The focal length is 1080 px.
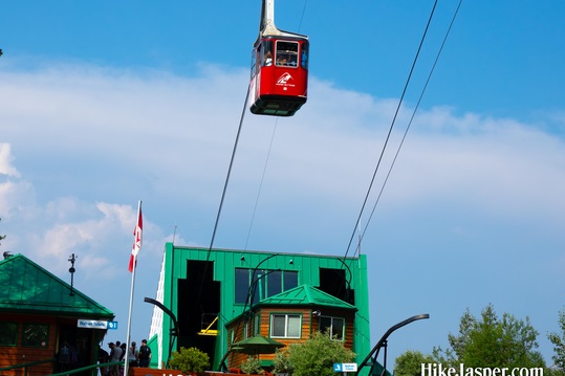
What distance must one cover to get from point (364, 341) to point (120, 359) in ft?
61.9

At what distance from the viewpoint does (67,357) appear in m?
41.1

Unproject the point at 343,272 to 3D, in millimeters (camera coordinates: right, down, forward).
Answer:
(3466, 4840, 61568)

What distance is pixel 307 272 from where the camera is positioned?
60.1 m

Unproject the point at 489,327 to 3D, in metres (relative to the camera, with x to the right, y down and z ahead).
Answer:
(12.61, 8.51, 66.00)

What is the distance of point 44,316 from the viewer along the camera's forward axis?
41.5 metres

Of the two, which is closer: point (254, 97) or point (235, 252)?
point (254, 97)

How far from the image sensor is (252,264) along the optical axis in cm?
6053

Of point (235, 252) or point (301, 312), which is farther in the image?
point (235, 252)

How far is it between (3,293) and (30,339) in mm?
2083

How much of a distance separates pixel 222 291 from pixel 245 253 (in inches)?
107

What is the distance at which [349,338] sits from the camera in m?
50.0

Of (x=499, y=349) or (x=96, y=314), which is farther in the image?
(x=499, y=349)

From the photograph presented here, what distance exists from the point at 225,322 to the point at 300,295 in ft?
32.1

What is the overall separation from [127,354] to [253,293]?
25213mm

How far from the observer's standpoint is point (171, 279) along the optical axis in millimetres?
59488

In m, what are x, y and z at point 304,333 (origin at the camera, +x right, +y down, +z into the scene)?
(1.00, 6.60, 48.91)

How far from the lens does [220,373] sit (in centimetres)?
3926

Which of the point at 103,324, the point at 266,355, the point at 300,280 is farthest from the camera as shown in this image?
the point at 300,280

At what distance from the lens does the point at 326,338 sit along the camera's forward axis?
39.3 meters

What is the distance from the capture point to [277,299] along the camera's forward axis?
164ft

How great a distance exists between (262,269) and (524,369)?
55.2 ft

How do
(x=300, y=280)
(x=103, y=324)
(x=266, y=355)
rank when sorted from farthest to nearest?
(x=300, y=280) → (x=266, y=355) → (x=103, y=324)
